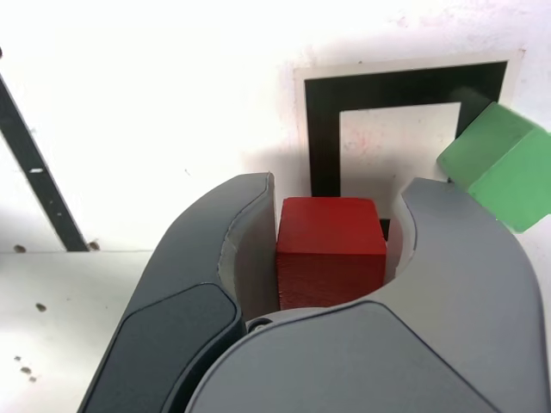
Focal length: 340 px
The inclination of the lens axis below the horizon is 58 degrees.
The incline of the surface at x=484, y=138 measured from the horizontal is 88 degrees.
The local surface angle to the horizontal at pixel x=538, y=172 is 5 degrees.
